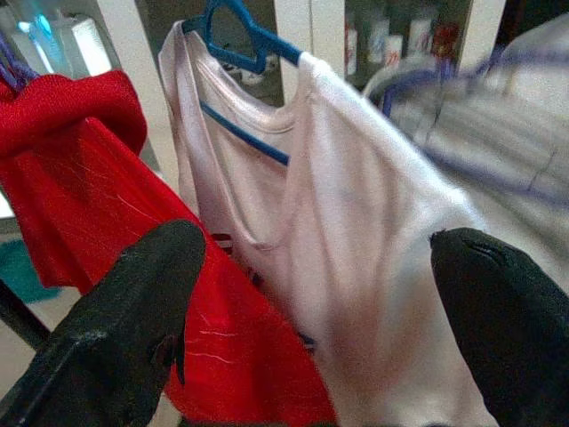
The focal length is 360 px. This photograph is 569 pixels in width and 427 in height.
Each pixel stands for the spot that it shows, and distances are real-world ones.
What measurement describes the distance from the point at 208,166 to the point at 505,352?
1.001 ft

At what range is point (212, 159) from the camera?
1.093 ft

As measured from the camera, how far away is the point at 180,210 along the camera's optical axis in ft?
0.575

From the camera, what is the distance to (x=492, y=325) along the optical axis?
0.073 meters

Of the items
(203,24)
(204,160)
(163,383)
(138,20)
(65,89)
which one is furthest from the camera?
(138,20)

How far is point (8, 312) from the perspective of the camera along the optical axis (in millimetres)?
381

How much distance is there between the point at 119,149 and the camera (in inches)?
6.75

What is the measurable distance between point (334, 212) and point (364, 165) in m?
0.044

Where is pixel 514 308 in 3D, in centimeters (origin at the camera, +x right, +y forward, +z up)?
(4.3, 6.8, -1.8)

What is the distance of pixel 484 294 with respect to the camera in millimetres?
76

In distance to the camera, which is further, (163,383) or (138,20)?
(138,20)

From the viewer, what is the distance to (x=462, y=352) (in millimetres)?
84

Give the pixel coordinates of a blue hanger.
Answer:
[244,36]

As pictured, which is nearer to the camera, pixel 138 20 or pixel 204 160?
pixel 204 160

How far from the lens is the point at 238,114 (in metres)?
0.276

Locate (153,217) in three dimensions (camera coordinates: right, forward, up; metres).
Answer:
(-0.071, 0.190, -0.002)

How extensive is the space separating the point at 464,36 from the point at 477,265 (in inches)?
32.45

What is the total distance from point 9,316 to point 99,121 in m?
0.327

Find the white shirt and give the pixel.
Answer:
(356, 222)
